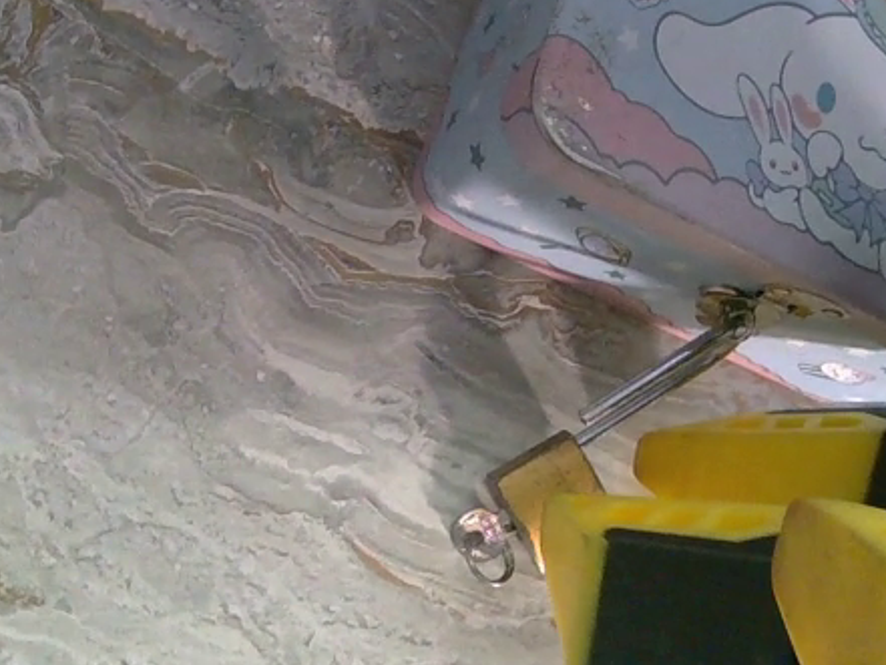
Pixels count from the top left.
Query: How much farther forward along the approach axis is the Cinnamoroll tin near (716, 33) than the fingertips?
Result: 11.4 centimeters
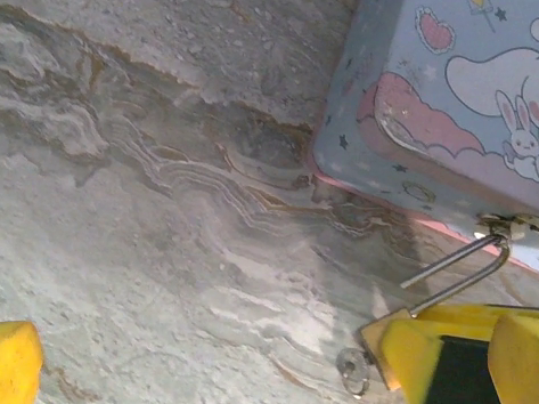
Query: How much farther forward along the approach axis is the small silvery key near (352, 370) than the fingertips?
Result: 8.3 centimeters
